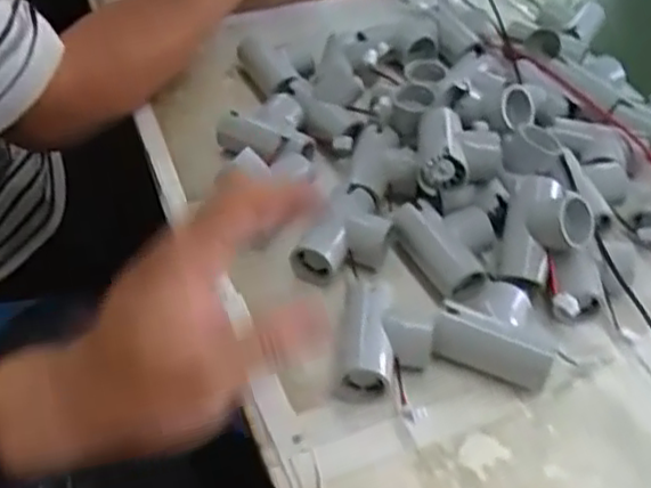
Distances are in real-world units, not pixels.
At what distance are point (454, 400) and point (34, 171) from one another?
1.665 feet

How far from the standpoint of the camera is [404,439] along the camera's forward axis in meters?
0.44

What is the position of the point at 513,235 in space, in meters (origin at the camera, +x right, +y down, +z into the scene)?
(0.128, -0.006, 0.521)

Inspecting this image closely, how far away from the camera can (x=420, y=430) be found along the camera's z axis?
448mm

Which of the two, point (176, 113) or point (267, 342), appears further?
point (176, 113)

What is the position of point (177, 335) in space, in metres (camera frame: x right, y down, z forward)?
(-0.061, 0.038, 0.316)

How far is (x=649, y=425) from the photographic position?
1.488 feet

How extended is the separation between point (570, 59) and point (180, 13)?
1.157ft

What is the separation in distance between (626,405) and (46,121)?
46.3 centimetres

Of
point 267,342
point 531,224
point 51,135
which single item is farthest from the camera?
point 51,135

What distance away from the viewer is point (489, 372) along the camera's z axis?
0.47 meters

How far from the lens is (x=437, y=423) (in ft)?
1.48

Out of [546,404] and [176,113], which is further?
[176,113]

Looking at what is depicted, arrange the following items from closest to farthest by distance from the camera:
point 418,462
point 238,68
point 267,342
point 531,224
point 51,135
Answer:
1. point 267,342
2. point 418,462
3. point 531,224
4. point 51,135
5. point 238,68

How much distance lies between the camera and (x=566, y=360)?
0.48 metres

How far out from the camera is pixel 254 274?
522 mm

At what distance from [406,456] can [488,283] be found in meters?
0.13

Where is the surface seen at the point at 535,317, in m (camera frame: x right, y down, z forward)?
(0.136, 0.048, 0.497)

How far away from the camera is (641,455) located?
0.44m

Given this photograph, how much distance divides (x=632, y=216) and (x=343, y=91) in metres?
0.25

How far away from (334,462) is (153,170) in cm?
29.7

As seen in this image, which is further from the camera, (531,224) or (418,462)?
(531,224)

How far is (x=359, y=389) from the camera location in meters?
0.46
